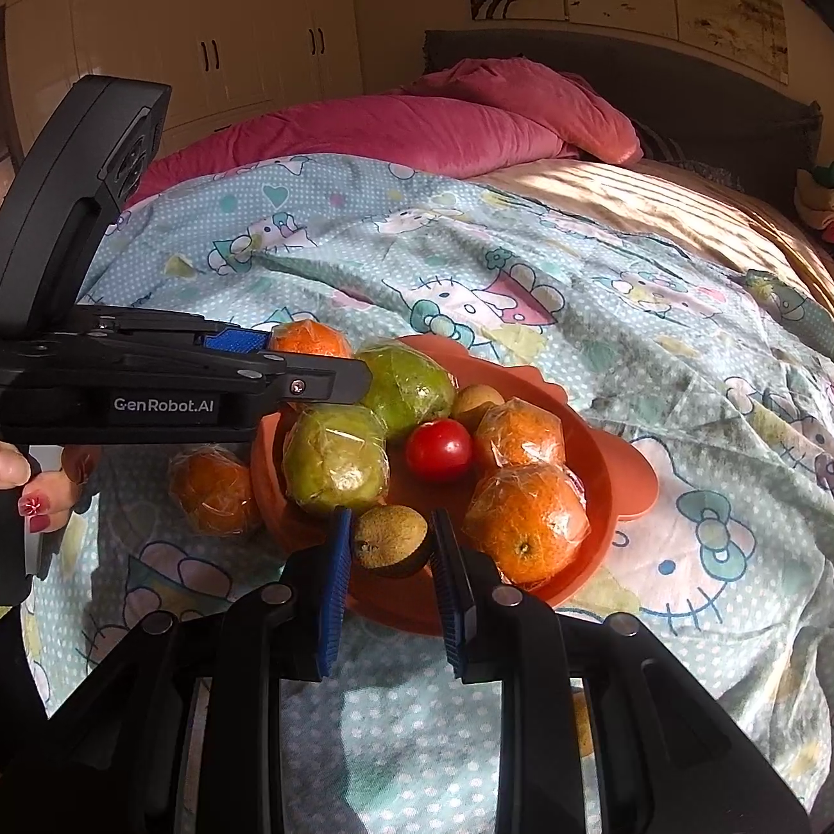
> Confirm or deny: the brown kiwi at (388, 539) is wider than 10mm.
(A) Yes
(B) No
A
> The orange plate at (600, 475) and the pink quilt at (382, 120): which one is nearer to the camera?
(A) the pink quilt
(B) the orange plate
B
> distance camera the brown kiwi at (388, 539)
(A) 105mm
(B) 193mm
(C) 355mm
A
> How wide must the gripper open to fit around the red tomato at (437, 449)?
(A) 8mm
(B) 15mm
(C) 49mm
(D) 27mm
D
